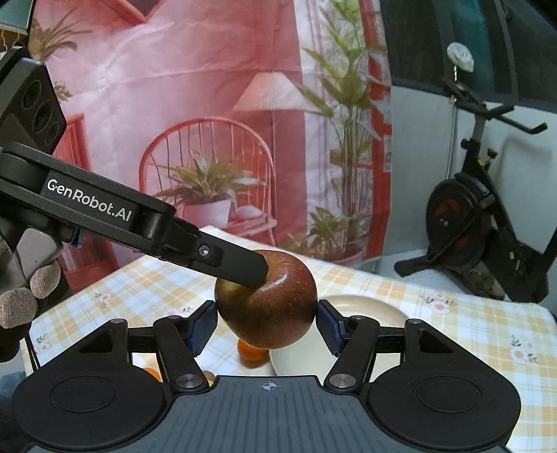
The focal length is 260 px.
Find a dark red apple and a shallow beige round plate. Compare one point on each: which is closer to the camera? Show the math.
Dark red apple: at (269, 316), depth ≈ 12.2 cm
Shallow beige round plate: at (308, 356), depth ≈ 30.7 cm
Depths: 12.2 < 30.7
Closer: dark red apple
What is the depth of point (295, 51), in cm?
63.9
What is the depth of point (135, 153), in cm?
62.5
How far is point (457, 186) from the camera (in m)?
0.991
